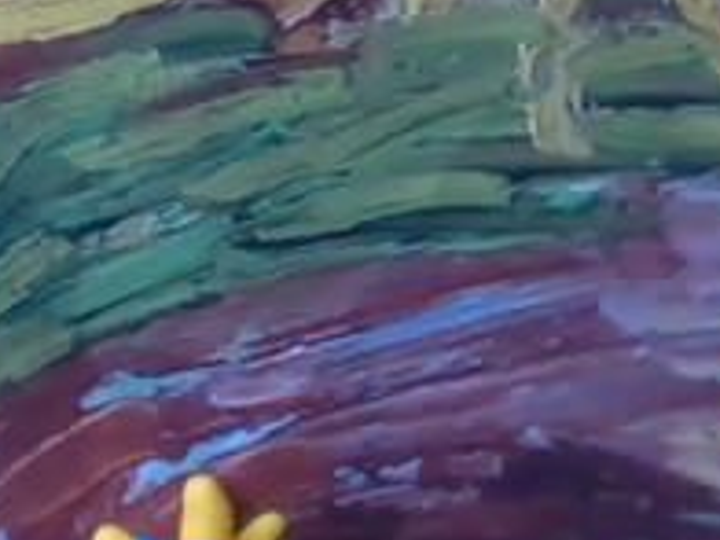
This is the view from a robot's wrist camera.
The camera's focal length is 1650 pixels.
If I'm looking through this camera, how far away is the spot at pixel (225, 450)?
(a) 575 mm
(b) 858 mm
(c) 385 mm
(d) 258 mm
c
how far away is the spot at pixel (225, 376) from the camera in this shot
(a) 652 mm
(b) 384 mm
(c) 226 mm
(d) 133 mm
b
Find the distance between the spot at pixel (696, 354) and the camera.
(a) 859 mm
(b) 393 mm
b
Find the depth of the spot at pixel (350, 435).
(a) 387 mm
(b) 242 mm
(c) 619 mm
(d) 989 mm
a
